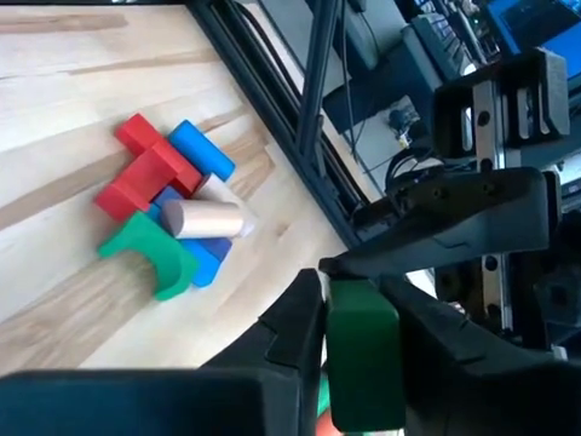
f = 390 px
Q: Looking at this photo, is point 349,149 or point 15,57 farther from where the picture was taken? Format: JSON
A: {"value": "point 349,149"}
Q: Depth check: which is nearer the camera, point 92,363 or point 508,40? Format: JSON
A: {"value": "point 92,363"}
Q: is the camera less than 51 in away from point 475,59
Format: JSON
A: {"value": true}
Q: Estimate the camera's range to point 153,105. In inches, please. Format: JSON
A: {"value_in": 14.6}
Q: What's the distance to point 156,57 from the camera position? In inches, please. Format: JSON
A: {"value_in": 15.8}
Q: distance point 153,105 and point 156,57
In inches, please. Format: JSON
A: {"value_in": 2.6}
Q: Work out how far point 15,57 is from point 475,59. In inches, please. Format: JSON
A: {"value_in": 36.2}
